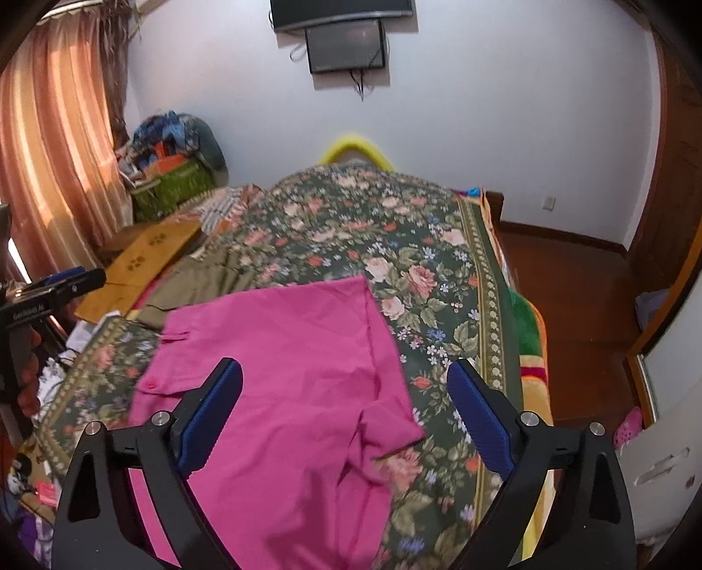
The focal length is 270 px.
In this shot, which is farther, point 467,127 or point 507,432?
point 467,127

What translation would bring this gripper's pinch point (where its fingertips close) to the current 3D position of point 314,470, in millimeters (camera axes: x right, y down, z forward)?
(-25, 112, 59)

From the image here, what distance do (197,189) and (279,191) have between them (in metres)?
1.15

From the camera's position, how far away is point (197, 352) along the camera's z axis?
1.031 feet

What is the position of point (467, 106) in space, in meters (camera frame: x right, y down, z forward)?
(0.648, -0.960, 1.064)

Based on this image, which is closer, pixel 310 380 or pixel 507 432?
pixel 507 432

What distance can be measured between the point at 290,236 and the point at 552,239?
1736 millimetres

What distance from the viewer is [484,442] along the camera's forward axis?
7.1cm

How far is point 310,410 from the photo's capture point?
221 mm

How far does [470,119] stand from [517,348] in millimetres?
1329

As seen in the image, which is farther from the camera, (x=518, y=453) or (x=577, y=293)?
(x=577, y=293)

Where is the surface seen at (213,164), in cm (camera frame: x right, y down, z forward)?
(-85.3, -82.9, 150.5)

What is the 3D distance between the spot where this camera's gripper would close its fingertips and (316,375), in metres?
0.17

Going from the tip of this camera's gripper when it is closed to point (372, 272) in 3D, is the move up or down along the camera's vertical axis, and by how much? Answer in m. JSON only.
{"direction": "up", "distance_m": 0.065}

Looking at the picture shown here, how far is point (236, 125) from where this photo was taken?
137.9cm

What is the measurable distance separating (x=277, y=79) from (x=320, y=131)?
1.382 ft

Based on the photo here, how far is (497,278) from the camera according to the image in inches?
15.91

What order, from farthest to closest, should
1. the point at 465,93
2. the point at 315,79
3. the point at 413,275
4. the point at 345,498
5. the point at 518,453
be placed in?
the point at 315,79, the point at 465,93, the point at 413,275, the point at 345,498, the point at 518,453

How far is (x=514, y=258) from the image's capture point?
4.279ft

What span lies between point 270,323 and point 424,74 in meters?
1.41

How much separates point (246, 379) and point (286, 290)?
153 millimetres

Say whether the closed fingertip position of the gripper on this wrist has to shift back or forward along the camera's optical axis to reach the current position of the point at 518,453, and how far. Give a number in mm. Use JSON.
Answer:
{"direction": "back", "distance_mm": 75}

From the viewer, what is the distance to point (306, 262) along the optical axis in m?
0.45

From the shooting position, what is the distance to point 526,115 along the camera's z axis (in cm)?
97.5

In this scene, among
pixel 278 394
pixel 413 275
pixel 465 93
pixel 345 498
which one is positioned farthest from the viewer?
pixel 465 93

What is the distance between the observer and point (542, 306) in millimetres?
1049

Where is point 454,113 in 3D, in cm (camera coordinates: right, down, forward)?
(58.0, -92.5, 111.4)
